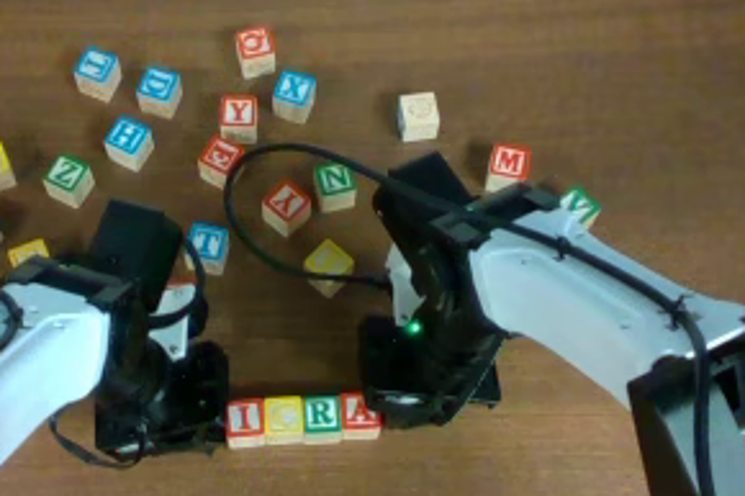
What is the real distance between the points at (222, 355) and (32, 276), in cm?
20.2
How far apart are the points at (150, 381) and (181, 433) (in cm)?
5.6
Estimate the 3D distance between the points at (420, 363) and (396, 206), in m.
0.11
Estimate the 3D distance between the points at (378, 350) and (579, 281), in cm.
25.5
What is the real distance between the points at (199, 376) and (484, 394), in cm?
20.4
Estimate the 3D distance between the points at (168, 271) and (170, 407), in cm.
9.6
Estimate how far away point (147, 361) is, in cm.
77.6
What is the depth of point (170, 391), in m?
0.80
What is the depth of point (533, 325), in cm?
64.3
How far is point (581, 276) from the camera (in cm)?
59.8
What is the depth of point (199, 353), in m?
0.84
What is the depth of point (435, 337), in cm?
79.5
